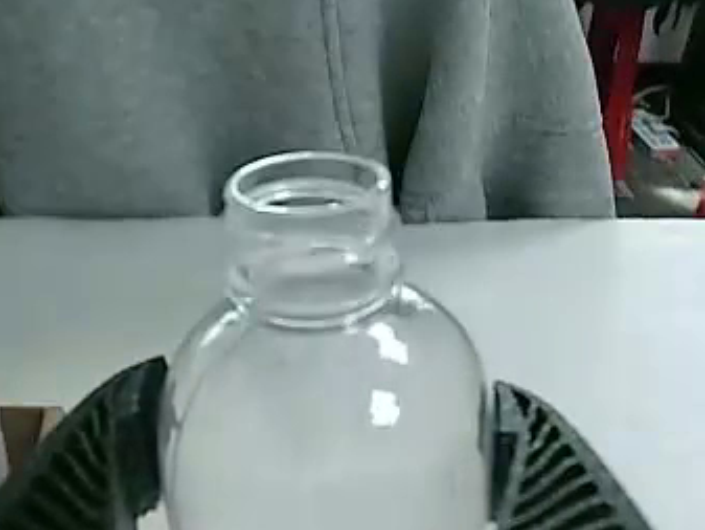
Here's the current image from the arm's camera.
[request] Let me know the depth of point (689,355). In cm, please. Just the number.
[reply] 49.1
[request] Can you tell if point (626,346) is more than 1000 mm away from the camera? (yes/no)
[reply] no
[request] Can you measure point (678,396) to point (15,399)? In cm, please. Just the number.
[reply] 31.4
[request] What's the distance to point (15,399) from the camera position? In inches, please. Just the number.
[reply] 16.6
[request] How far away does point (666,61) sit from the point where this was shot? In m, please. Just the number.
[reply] 2.314
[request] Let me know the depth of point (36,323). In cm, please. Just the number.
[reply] 46.5
